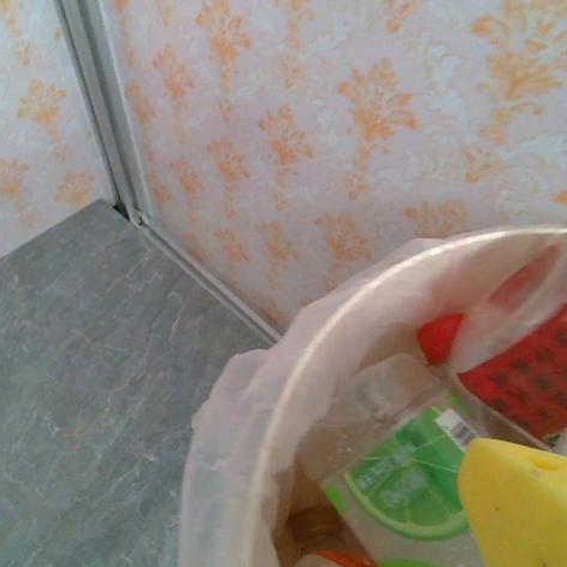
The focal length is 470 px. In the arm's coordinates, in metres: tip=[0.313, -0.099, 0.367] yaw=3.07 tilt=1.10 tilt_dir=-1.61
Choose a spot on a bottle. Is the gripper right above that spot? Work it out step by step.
Bottle: at (384, 452)
Going straight down, the gripper lands at: (239, 515)
Offset right in the picture ≈ 0.049 m
Offset up in the picture ≈ 0.024 m
Picture right, in the arm's axes = (cos(yaw), sin(yaw)) = (cos(3.07), sin(3.07)) = (-0.997, 0.072)
Picture up, in the arm's axes = (-sin(yaw), cos(yaw)) = (-0.072, -0.997)
Move = offset right × picture right + offset up × picture up = 0.049 × (-0.997, 0.072) + 0.024 × (-0.072, -0.997) = (-0.051, -0.020) m
New position = tip + move = (0.313, -0.099) + (-0.051, -0.020) = (0.262, -0.119) m
Length of the move = √((-0.051)² + (-0.020)²) = 0.055 m
Lined up (within 0.02 m)? 0.055 ≥ 0.02, so no
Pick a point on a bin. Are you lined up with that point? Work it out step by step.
Bin: at (272, 394)
Going straight down, the gripper lands at: (239, 515)
Offset right in the picture ≈ 0.011 m
Offset up in the picture ≈ 0.038 m
Picture right, in the arm's axes = (cos(yaw), sin(yaw)) = (cos(3.07), sin(3.07)) = (-0.997, 0.072)
Picture up, in the arm's axes = (-sin(yaw), cos(yaw)) = (-0.072, -0.997)
Move = offset right × picture right + offset up × picture up = 0.011 × (-0.997, 0.072) + 0.038 × (-0.072, -0.997) = (-0.014, -0.037) m
New position = tip + move = (0.313, -0.099) + (-0.014, -0.037) = (0.299, -0.136) m
Length of the move = √((-0.014)² + (-0.037)²) = 0.040 m
Lined up (within 0.02 m)? 0.040 ≥ 0.02, so no
